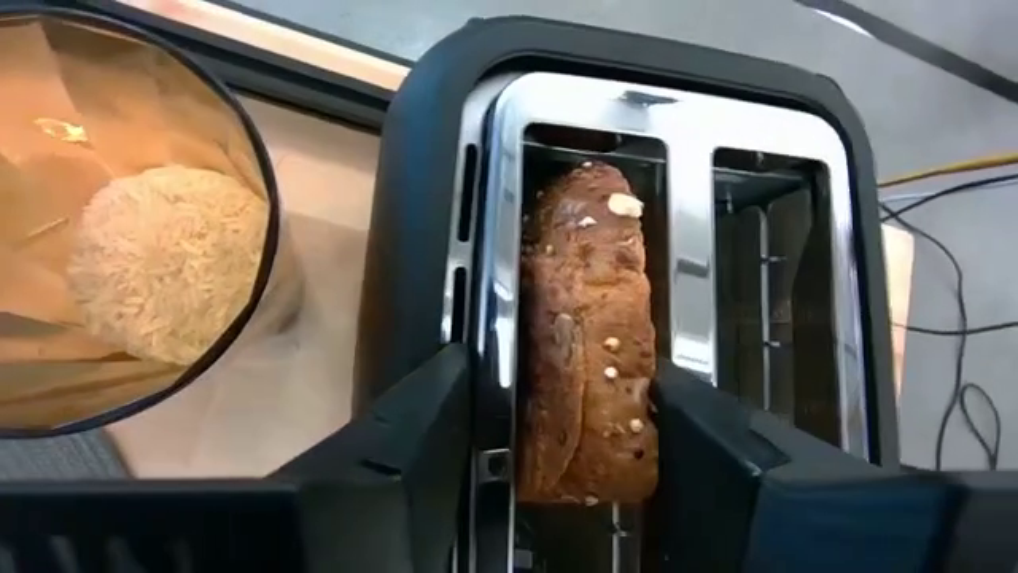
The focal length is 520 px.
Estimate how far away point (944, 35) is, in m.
1.509
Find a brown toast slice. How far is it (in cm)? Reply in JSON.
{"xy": [587, 341], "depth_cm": 9.2}
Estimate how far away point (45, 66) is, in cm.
12.6
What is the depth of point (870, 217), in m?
0.131
